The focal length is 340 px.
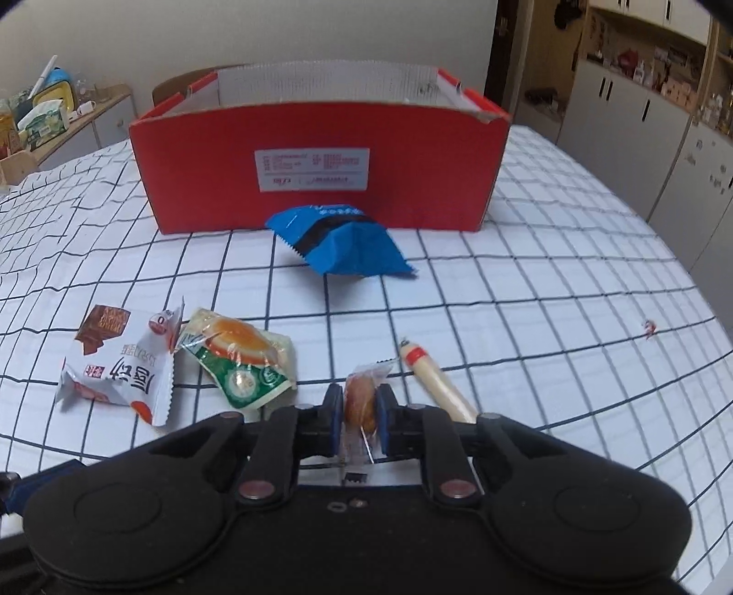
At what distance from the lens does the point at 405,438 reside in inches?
3.60

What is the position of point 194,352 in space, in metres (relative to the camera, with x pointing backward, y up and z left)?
(-0.144, -0.019, 0.076)

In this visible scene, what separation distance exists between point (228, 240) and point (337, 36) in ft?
3.254

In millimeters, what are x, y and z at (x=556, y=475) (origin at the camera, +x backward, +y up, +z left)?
(-55, -33, -40)

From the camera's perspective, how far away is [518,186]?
1.108 feet

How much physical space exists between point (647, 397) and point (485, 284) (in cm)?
14.7

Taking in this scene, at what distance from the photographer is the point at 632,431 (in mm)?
152

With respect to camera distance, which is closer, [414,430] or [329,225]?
[414,430]

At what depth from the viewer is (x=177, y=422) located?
153mm

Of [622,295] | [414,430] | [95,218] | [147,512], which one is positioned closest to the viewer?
[147,512]

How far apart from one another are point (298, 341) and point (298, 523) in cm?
14.7

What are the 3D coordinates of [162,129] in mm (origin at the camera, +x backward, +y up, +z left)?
(-179, 124, 134)

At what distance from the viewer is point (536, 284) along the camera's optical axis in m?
0.231

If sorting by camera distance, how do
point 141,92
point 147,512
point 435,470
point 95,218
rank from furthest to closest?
point 141,92 → point 95,218 → point 435,470 → point 147,512

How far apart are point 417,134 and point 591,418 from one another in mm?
207

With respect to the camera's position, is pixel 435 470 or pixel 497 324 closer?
pixel 435 470

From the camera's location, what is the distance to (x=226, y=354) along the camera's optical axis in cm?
14.4

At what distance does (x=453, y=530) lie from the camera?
1.82 inches

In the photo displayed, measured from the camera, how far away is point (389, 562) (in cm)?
4.0

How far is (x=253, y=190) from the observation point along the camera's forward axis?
229 millimetres

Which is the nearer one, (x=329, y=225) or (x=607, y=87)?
(x=329, y=225)

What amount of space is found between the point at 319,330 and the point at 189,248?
135 millimetres

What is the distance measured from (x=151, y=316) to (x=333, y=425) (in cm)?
12.9
